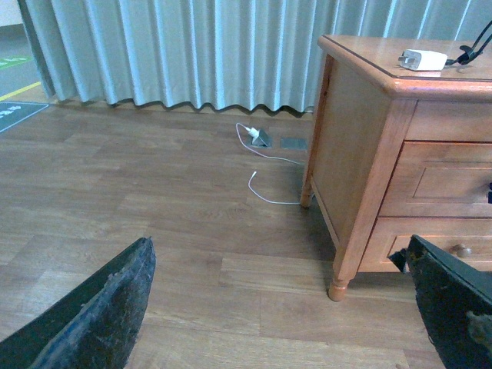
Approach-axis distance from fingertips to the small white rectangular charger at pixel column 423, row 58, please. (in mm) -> Roughly 378 millimeters ahead of the tips.
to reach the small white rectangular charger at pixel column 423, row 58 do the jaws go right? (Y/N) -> Y
